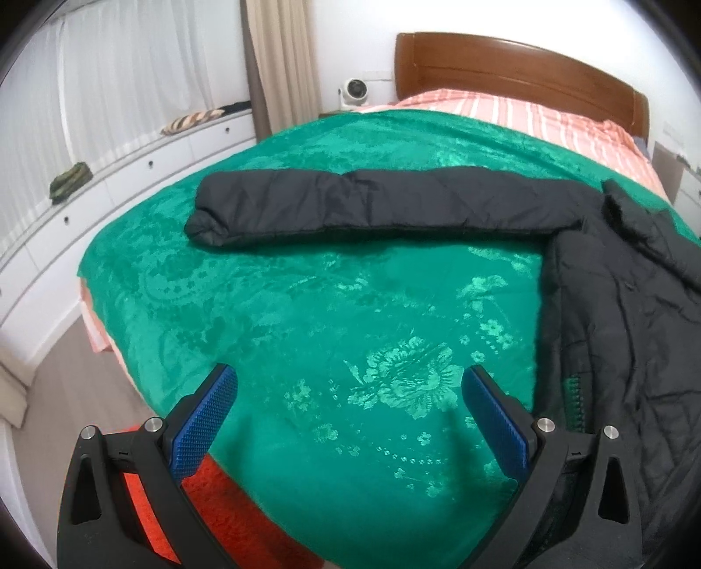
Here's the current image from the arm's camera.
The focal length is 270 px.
how far away is the green bedspread at [307, 315] from the camera in this shot
Report lengths in centimetres. Answer in JSON.
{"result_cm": 18.3}
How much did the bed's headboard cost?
The photo can't tell me what the headboard cost.
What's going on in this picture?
A robot gripper with blue pads reaches toward a dark padded jacket spread on a green floral bedspread in a bedroom with white cabinets and curtains.
Check whether the distance from the camera to the black jacket sleeve at [373, 206] is below 40 centimetres. Answer in JSON.
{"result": true}
For point [278, 485] and point [530, 317], whose distance to the camera is larger? Answer in JSON.
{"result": "point [530, 317]"}
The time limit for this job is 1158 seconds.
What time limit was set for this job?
The time limit is 1158 seconds.
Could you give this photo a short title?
Jacket Laid Out on a Bed
Which one is closer up, point [287, 405] or point [220, 133]? Answer in JSON.
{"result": "point [287, 405]"}
